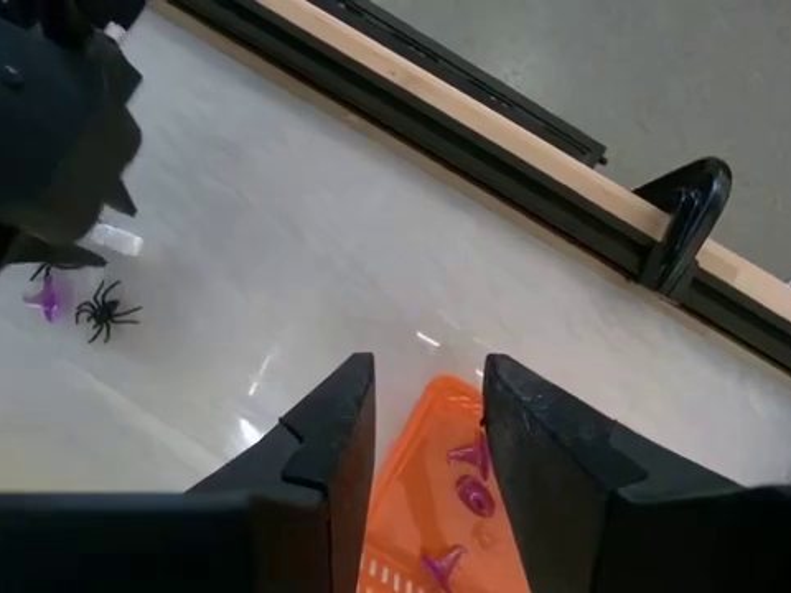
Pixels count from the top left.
The orange basket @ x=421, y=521 sits 20 centimetres from the gripper's fingertips.
The forward offset of the small black plastic spider @ x=102, y=312 from the gripper's fingertips along the gripper's axis is 17 centimetres.
The small black plastic spider @ x=102, y=312 lies to the gripper's left.
